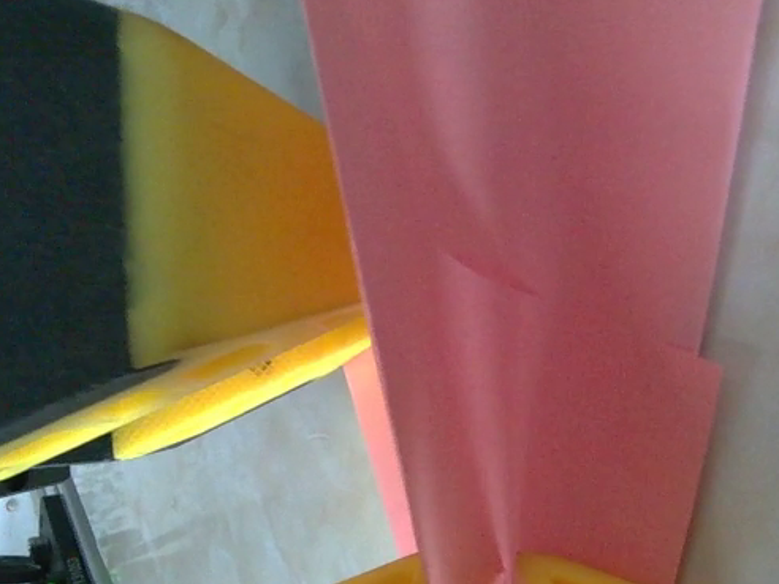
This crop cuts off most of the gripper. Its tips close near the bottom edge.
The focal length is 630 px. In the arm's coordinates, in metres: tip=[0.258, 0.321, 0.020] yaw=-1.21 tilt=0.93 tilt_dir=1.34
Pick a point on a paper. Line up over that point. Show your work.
Paper: at (535, 117)
Spot straight below the gripper: (489, 582)
Error right in the image ≈ 0.004 m
Error up in the image ≈ 0.071 m
Image right, in the arm's axes = (cos(yaw), sin(yaw)) = (cos(-1.21), sin(-1.21)) = (0.353, -0.936)
Image up, in the arm's axes = (-sin(yaw), cos(yaw)) = (0.936, 0.353)
Move = error right * image right + error up * image up = 0.004 * (0.353, -0.936) + 0.071 * (0.936, 0.353) = (0.068, 0.021) m
Goal = tip + move = (0.258, 0.321) + (0.068, 0.021) = (0.326, 0.342) m
Distance to move = sqrt(0.068^2 + 0.021^2) = 0.071 m
Lined up before the move (within 0.02 m)? 0.071 >= 0.02, so no
